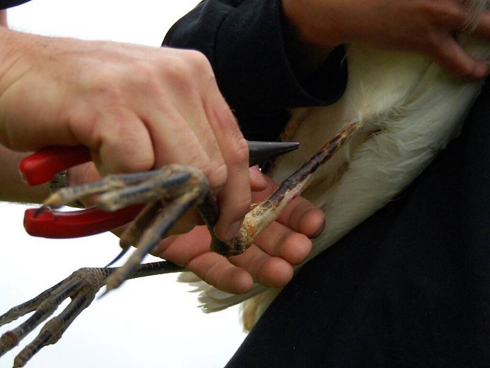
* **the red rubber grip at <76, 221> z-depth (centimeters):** 53
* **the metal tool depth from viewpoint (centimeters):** 54
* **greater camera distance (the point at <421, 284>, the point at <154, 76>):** point at <421, 284>
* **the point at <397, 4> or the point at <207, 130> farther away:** point at <397, 4>
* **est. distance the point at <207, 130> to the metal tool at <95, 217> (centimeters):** 8
